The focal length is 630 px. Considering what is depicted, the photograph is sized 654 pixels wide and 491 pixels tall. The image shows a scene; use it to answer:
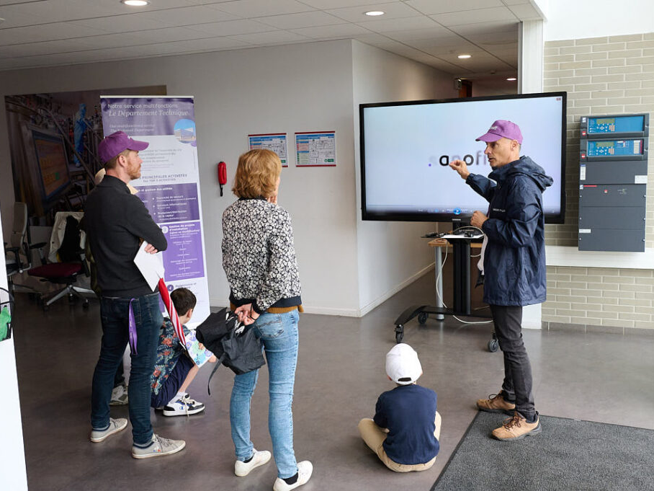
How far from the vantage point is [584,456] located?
3040 mm

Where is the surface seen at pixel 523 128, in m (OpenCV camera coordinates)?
(1.52, -0.90, 4.82)

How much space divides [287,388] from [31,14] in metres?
3.16

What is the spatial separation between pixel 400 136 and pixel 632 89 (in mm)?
1823

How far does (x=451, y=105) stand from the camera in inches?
200

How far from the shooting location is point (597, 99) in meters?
4.87

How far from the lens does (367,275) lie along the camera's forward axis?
6.02 meters

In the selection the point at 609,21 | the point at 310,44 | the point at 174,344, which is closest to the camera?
the point at 174,344

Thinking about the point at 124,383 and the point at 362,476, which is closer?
the point at 362,476

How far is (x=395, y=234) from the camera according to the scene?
6743mm

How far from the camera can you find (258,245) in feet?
8.47

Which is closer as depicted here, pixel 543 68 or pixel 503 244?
pixel 503 244

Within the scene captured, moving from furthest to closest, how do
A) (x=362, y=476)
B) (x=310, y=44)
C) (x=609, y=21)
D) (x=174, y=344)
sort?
(x=310, y=44), (x=609, y=21), (x=174, y=344), (x=362, y=476)

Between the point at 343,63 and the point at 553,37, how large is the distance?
5.77ft

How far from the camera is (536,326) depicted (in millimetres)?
5213

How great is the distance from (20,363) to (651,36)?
539 centimetres

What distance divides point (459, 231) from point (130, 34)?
310 centimetres

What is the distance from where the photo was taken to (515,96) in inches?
190

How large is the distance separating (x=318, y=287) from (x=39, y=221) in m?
3.52

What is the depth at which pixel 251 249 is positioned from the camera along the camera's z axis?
102 inches

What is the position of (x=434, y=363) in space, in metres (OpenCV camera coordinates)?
(0.77, 0.84, 4.48)

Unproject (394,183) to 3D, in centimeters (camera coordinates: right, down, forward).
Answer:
(58, -53, 536)

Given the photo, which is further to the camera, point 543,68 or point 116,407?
point 543,68
